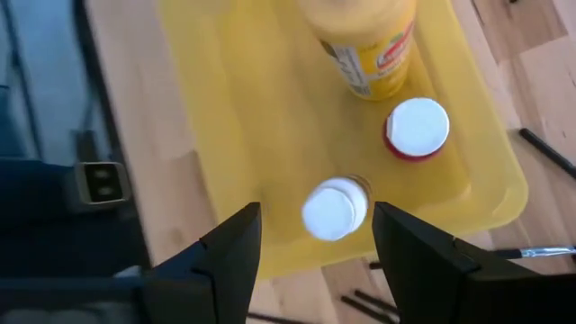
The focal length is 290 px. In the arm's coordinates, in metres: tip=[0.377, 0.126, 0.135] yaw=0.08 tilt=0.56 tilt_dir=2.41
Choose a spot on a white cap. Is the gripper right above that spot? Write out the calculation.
White cap: pixel (335, 208)
Going straight down, the gripper lands at: (348, 201)
Error right in the picture ≈ -0.006 m
Error up in the picture ≈ -0.004 m
Picture right, in the arm's axes = (cos(yaw), sin(yaw)) = (cos(0.08), sin(0.08)) = (0.997, 0.080)
Picture up, in the arm's axes = (-sin(yaw), cos(yaw)) = (-0.080, 0.997)
Move = error right * picture right + error up * picture up = -0.006 * (0.997, 0.080) + (-0.004) * (-0.080, 0.997) = (-0.006, -0.004) m
Goal = tip + move = (0.377, 0.126) + (-0.006, -0.004) = (0.371, 0.122) m
Distance to move = sqrt((-0.006)^2 + (-0.004)^2) = 0.007 m
Lined up (within 0.02 m)? 0.007 < 0.02, so yes
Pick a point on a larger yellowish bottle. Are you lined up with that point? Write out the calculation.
Larger yellowish bottle: pixel (363, 28)
Going straight down, the gripper lands at: (348, 201)
Error right in the picture ≈ 0.015 m
Error up in the picture ≈ 0.071 m
Picture right, in the arm's axes = (cos(yaw), sin(yaw)) = (cos(0.08), sin(0.08)) = (0.997, 0.080)
Picture up, in the arm's axes = (-sin(yaw), cos(yaw)) = (-0.080, 0.997)
Move = error right * picture right + error up * picture up = 0.015 * (0.997, 0.080) + 0.071 * (-0.080, 0.997) = (0.009, 0.072) m
Goal = tip + move = (0.377, 0.126) + (0.009, 0.072) = (0.386, 0.198) m
Distance to move = sqrt(0.009^2 + 0.072^2) = 0.073 m
Lined up (within 0.02 m)? 0.073 >= 0.02, so no
